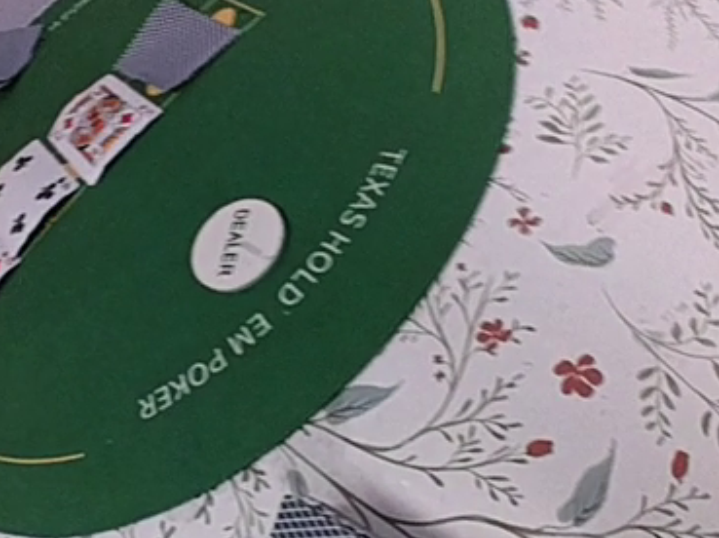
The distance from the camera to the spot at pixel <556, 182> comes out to 263mm.
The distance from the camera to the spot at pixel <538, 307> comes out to 241mm.
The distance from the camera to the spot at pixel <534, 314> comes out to 240mm.
